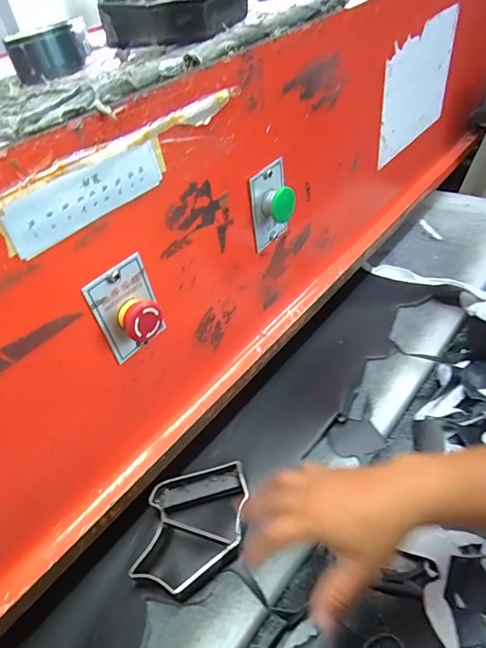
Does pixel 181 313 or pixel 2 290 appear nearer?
pixel 2 290

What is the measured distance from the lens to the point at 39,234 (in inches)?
10.99

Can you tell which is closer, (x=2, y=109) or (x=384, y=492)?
(x=2, y=109)

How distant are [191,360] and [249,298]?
0.359 ft

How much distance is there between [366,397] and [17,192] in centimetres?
46.3

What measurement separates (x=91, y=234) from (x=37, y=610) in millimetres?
401

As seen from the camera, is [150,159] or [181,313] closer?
[150,159]

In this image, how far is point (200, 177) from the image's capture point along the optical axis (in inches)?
14.80

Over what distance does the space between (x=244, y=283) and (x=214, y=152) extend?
15.9 centimetres

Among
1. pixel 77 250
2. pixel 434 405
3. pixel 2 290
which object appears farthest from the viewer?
pixel 434 405

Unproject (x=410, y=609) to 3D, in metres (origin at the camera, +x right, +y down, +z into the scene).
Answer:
(0.162, 0.276, 0.394)

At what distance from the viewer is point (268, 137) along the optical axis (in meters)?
0.43

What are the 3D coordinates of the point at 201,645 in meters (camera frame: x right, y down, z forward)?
(-0.039, 0.299, 0.369)

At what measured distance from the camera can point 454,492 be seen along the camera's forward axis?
317 mm

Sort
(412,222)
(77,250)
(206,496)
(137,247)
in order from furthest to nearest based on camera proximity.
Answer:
(412,222)
(206,496)
(137,247)
(77,250)

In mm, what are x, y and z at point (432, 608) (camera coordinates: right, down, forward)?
(177, 265, 381)

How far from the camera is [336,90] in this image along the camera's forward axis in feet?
1.61

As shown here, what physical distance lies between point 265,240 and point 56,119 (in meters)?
0.27

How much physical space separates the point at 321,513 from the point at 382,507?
0.05 meters

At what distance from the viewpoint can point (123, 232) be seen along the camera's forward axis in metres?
0.33

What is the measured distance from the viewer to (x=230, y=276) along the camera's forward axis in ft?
1.53

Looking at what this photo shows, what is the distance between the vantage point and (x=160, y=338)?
0.41 m

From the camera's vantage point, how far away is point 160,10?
325 millimetres
